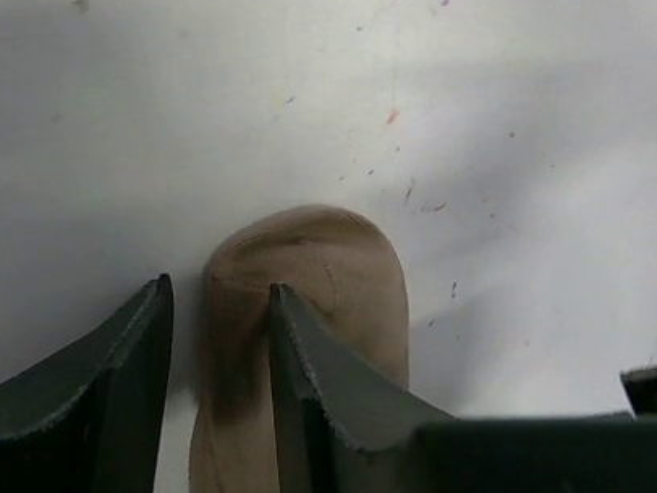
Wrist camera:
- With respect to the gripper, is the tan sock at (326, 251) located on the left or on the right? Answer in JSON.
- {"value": "right"}
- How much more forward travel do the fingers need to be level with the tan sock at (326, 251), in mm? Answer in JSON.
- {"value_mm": 24}
